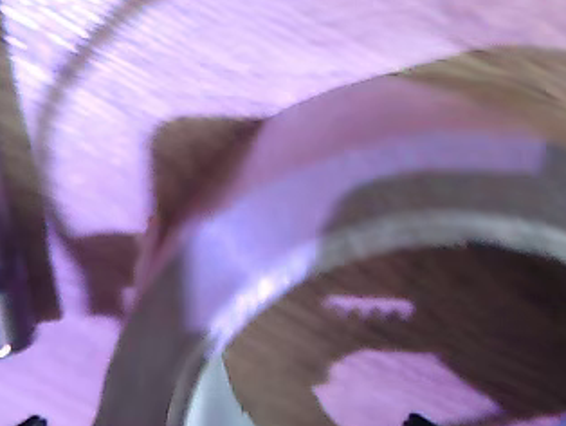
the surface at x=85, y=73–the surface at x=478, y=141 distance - 82 mm
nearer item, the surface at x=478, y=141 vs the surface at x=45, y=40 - The surface at x=478, y=141
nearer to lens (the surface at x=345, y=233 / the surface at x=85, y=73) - The surface at x=345, y=233
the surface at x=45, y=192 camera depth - 169 mm
